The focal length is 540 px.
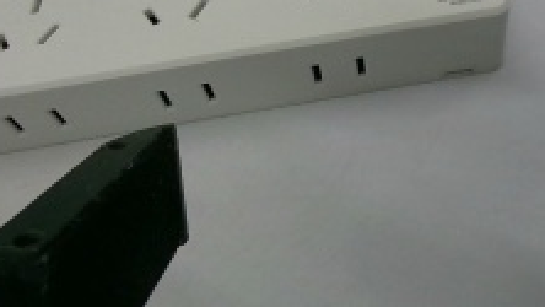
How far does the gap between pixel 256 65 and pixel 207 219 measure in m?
0.043

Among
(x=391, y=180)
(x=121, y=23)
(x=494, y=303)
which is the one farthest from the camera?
(x=121, y=23)

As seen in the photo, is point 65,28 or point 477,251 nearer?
point 477,251

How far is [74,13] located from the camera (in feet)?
0.550

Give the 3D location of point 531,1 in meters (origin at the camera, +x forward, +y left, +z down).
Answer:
(0.162, -0.086, -0.050)

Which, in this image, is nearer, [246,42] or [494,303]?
[494,303]

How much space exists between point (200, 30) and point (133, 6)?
0.025 m

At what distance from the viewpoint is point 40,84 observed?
0.155 meters

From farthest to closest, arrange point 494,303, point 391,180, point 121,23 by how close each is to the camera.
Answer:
point 121,23 > point 391,180 > point 494,303

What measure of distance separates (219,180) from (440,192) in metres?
0.061

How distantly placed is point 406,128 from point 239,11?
0.058 m

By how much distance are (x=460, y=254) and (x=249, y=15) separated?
86mm

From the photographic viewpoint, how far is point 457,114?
5.77 inches

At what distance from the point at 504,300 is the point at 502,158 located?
0.038m

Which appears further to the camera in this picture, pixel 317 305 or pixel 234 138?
pixel 234 138

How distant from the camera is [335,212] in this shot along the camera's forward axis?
0.140 m

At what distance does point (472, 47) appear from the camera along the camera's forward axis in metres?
0.144

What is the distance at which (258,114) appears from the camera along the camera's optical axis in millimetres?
163

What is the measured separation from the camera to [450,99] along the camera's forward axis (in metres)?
0.150

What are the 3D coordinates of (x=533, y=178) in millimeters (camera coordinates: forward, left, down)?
(131, -68, 7)

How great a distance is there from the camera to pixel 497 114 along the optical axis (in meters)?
0.144

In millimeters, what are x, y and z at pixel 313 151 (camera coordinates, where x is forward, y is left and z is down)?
(152, -12, -1)

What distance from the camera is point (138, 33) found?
0.517 feet
